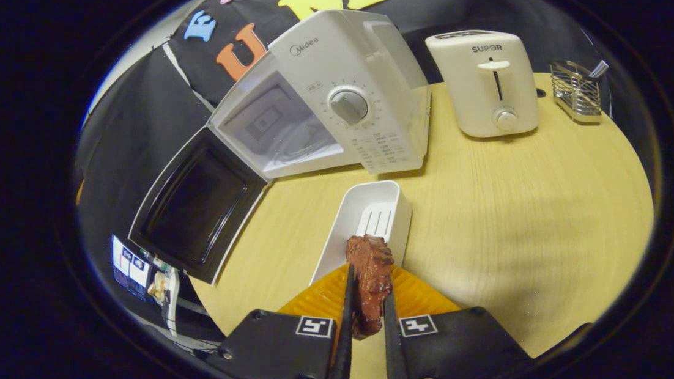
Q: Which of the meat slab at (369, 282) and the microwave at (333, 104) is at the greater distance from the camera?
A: the microwave
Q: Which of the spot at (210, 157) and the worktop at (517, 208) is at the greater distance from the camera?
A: the spot at (210, 157)
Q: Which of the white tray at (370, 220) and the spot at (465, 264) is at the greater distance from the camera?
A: the white tray at (370, 220)
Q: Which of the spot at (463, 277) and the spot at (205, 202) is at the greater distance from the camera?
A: the spot at (205, 202)
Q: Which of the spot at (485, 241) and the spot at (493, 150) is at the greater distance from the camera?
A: the spot at (493, 150)
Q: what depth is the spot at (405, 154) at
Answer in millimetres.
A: 227 mm
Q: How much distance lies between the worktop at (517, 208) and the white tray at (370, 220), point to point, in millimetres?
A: 176 mm
